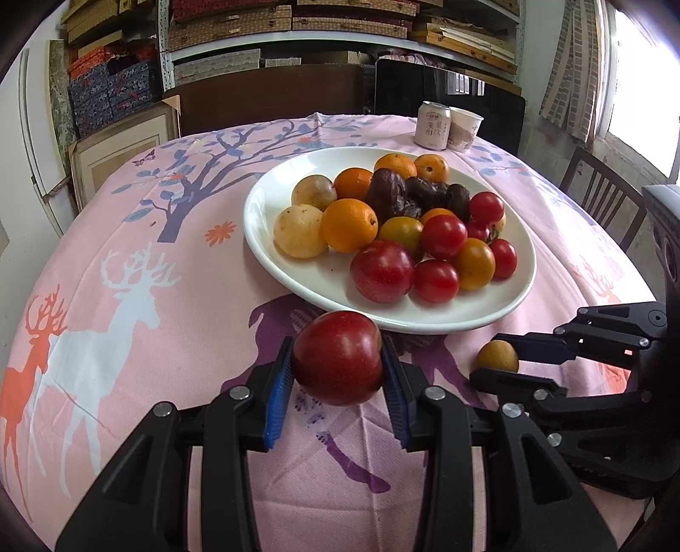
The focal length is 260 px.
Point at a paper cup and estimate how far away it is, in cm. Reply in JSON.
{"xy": [466, 123], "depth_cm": 38.6}
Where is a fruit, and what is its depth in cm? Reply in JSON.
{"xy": [336, 353], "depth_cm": 9.2}
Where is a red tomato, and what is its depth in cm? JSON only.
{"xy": [435, 284], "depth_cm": 15.6}
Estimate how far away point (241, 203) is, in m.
0.26
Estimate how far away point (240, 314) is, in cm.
16.9
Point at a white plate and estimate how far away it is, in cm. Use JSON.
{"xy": [319, 280], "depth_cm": 18.0}
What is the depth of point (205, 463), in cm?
4.7
